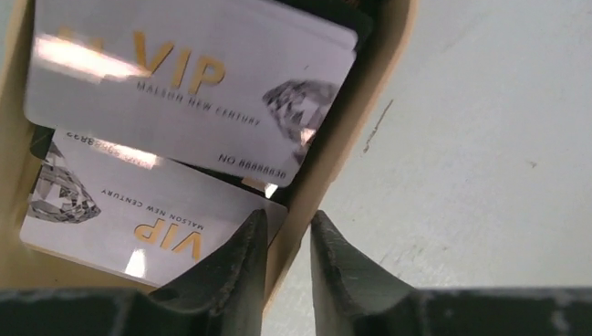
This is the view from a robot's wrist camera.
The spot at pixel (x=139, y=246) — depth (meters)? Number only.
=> 0.146
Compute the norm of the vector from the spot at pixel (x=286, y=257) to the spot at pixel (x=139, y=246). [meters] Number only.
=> 0.056
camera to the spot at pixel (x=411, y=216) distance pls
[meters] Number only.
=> 0.189
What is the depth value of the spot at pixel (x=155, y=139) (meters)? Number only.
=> 0.125
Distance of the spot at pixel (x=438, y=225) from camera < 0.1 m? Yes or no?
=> no
